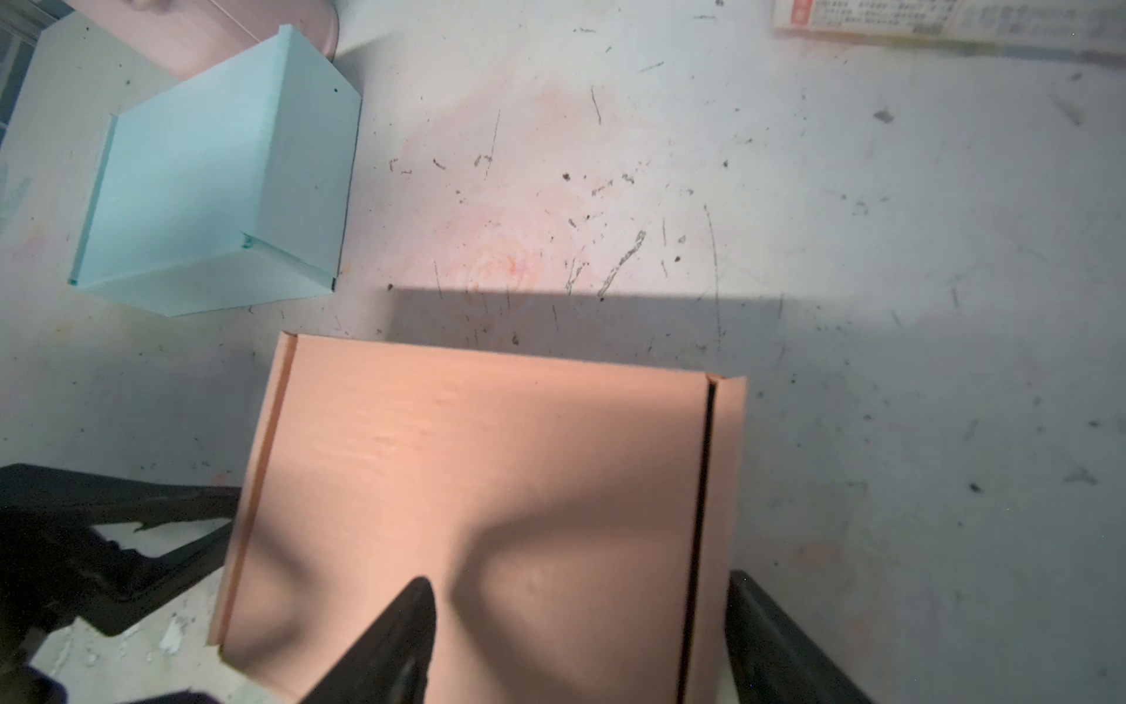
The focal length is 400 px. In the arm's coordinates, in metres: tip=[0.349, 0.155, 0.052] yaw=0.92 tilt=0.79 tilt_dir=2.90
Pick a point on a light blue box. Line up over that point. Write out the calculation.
Light blue box: at (213, 228)
Going straight down, the gripper lands at: (568, 595)
Gap right in the image ≈ -0.166 m
Gap up in the image ≈ 0.126 m
Image right, in the arm's axes = (cos(yaw), sin(yaw)) = (cos(0.92), sin(0.92)) = (0.606, 0.796)
Image up, in the arm's axes = (-sin(yaw), cos(yaw)) = (-0.796, 0.606)
Move = gap right × image right + gap up × image up = -0.166 × (0.606, 0.796) + 0.126 × (-0.796, 0.606) = (-0.201, -0.056) m
Target = tip + move = (0.349, 0.155) + (-0.201, -0.056) = (0.148, 0.099) m
Length of the move = √((-0.201)² + (-0.056)²) = 0.209 m
Already lined up (within 0.02 m)? 0.209 ≥ 0.02, so no
